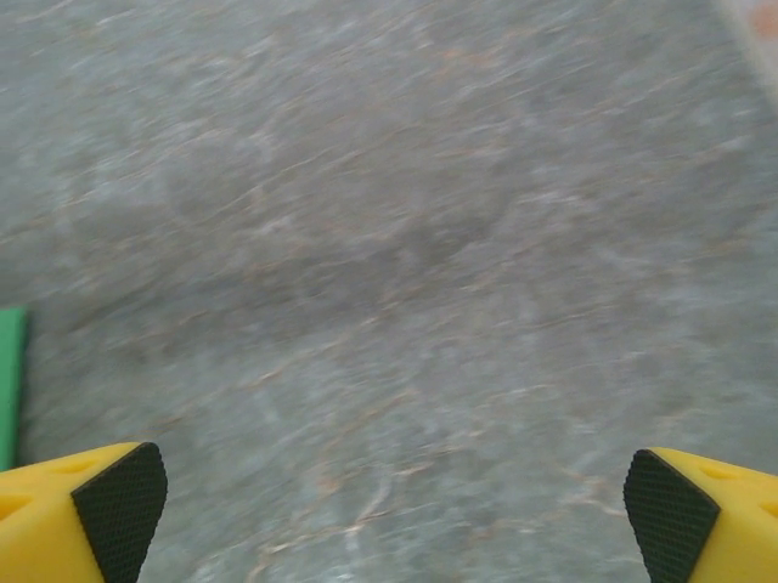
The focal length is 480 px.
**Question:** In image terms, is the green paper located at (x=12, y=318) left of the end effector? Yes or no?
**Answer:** yes

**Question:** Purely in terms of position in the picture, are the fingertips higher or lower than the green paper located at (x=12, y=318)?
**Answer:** lower

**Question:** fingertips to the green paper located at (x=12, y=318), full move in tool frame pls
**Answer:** 246 millimetres to the left, then 78 millimetres down, then 195 millimetres forward

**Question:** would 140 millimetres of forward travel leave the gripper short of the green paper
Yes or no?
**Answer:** yes

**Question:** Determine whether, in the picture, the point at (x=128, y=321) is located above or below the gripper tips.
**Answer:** above

